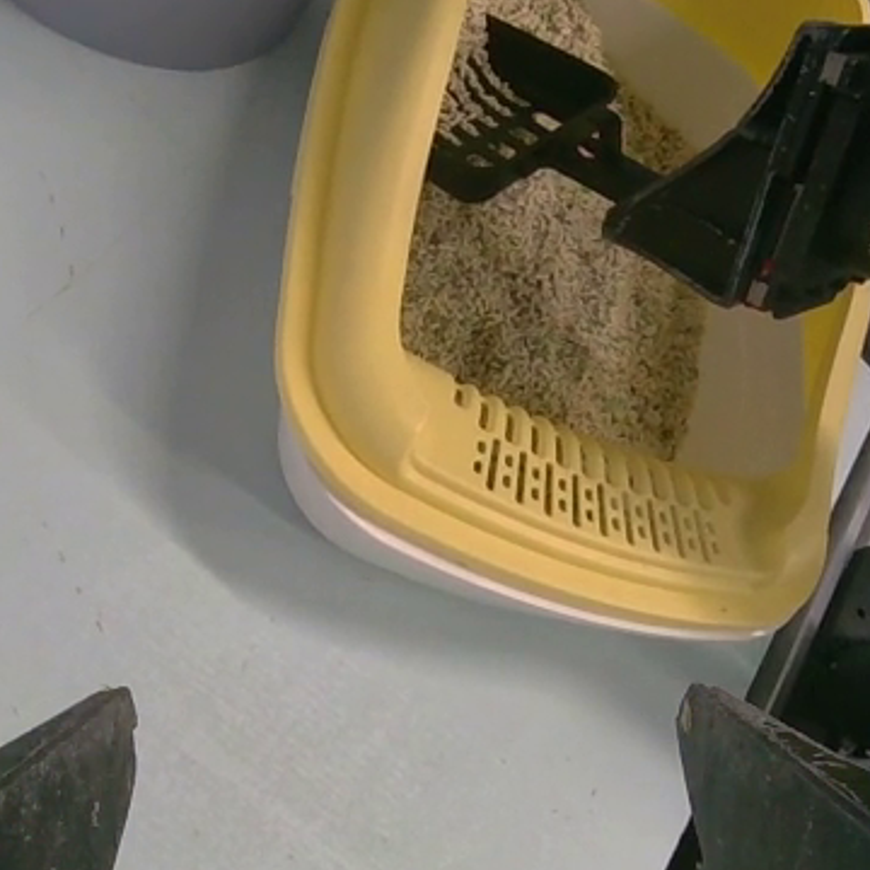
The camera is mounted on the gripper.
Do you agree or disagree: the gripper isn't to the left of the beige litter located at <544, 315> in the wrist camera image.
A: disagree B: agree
A: disagree

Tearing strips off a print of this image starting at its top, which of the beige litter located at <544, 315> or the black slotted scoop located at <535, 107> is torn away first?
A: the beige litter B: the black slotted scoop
B: the black slotted scoop

